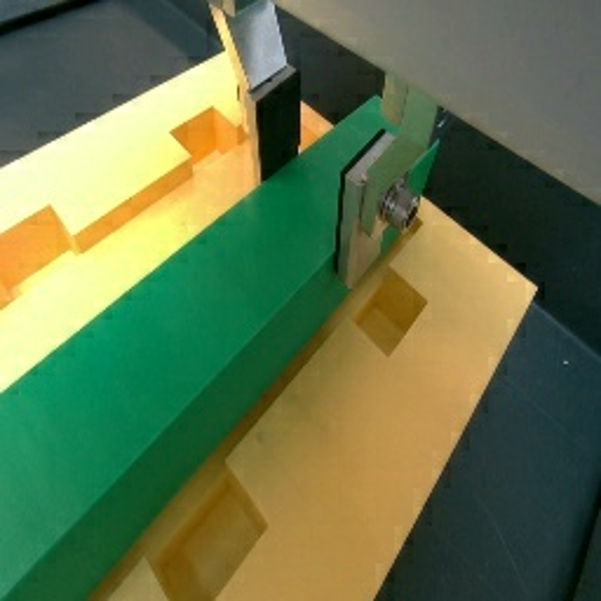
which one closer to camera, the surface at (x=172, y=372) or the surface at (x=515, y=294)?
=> The surface at (x=172, y=372).
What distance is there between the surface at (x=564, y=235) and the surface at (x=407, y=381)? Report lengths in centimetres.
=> 14.9 centimetres.
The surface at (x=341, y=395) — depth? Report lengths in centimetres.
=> 14.6 centimetres.
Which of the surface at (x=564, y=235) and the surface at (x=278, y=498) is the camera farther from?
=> The surface at (x=564, y=235).
